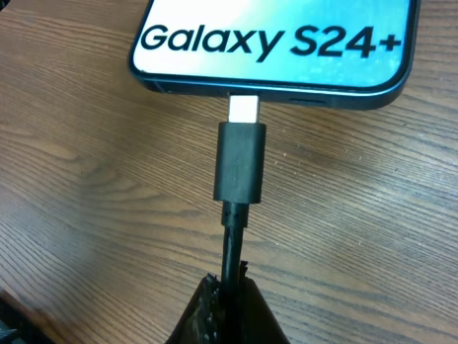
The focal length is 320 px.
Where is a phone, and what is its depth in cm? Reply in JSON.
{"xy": [305, 52], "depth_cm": 8.7}
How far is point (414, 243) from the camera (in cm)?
24.6
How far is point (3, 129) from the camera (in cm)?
45.6
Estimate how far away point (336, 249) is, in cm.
26.6
